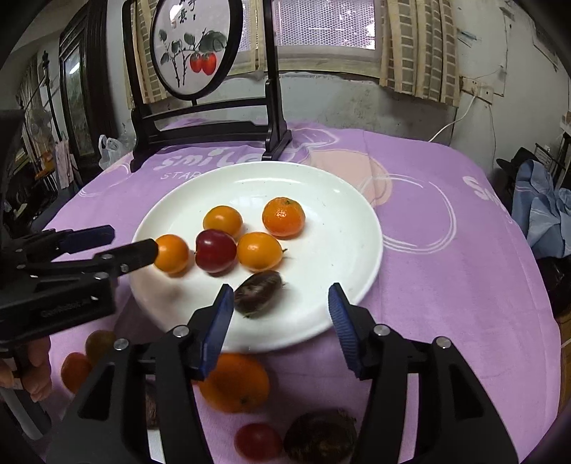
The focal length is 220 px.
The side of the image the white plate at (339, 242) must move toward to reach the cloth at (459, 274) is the right.
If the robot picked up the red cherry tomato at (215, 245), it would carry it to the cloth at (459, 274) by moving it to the right in the frame.
